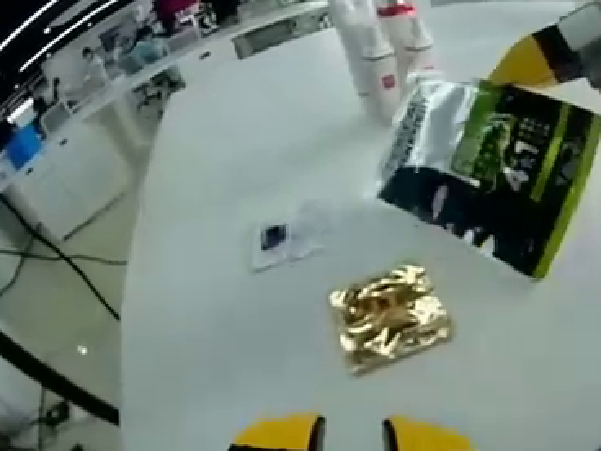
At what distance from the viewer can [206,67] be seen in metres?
2.081

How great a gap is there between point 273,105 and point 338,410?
474 millimetres

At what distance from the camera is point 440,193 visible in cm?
21.1

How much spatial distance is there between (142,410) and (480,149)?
287mm

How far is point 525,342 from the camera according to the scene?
15.0cm

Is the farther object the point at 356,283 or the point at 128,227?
the point at 128,227

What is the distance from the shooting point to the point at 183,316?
0.254 metres

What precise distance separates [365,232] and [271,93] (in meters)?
0.423

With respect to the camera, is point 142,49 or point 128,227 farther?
point 142,49

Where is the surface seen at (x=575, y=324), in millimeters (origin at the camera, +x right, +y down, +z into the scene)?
(153, 53, 143)

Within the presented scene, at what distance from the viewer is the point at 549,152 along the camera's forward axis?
156 mm

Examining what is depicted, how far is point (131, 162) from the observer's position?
266.4cm

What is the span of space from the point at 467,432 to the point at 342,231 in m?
0.169

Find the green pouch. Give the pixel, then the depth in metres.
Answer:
(492,169), 0.184 metres

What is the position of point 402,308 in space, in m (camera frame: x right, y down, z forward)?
(0.060, 0.049, 0.193)

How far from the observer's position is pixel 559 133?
152 mm

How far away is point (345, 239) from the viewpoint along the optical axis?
10.03 inches

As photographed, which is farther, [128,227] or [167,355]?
[128,227]
